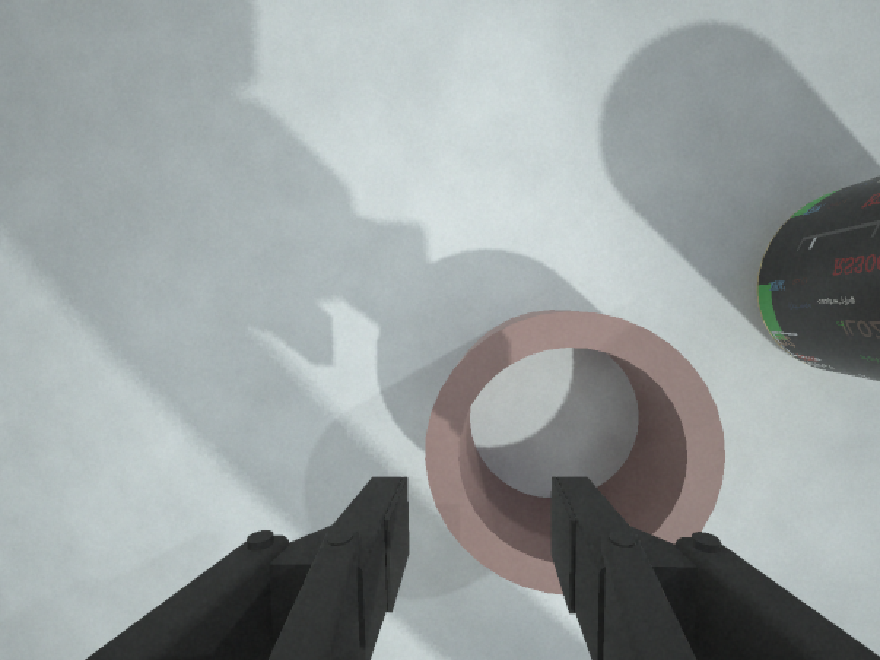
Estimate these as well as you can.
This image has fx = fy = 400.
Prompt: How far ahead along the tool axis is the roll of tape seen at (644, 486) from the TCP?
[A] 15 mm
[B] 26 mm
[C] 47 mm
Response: C

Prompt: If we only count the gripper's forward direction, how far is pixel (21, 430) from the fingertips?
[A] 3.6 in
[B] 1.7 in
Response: A

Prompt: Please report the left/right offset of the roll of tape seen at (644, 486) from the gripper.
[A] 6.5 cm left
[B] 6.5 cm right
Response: B

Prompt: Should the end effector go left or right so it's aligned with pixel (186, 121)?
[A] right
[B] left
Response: B

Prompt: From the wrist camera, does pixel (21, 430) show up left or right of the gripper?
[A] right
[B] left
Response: B

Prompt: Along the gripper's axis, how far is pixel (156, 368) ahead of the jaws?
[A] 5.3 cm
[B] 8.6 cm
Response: B

